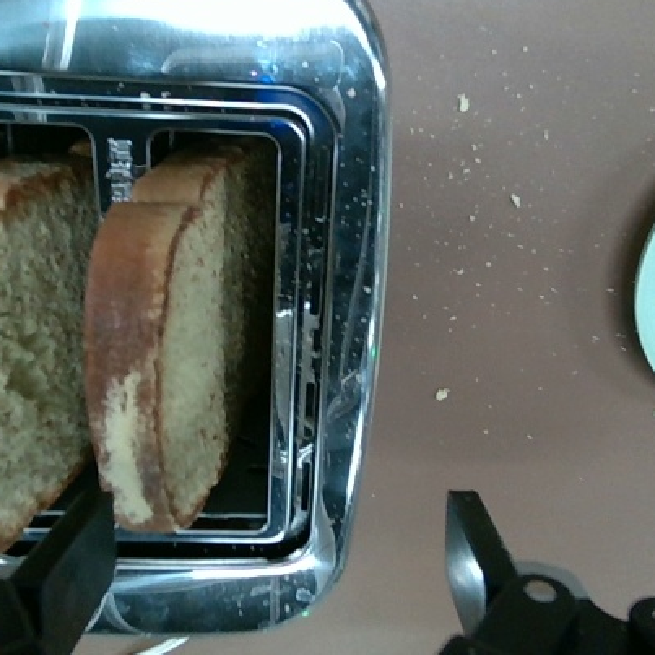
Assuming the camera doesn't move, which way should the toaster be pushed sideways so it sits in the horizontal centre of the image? right
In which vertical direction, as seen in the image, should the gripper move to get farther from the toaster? down
